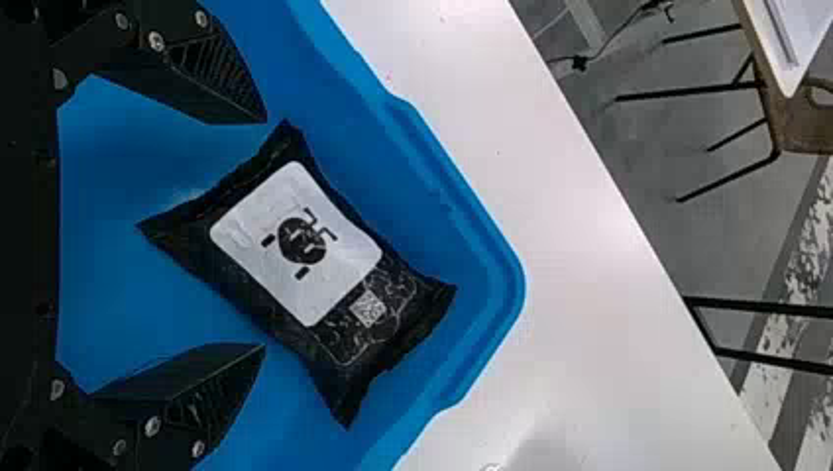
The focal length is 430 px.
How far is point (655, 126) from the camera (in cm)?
176.0
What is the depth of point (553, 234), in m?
0.34
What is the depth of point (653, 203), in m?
1.72
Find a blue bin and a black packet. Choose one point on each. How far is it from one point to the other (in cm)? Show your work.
Blue bin: pixel (146, 157), depth ≈ 19.9 cm
Black packet: pixel (270, 238), depth ≈ 19.8 cm
Gap in the image plane ≈ 7.1 cm
Depth gap = 19.9 - 19.8 = 0.1 cm
Distance = √(gap in the image plane² + depth gap²) = √(7.1² + 0.1²) = 7.1 cm
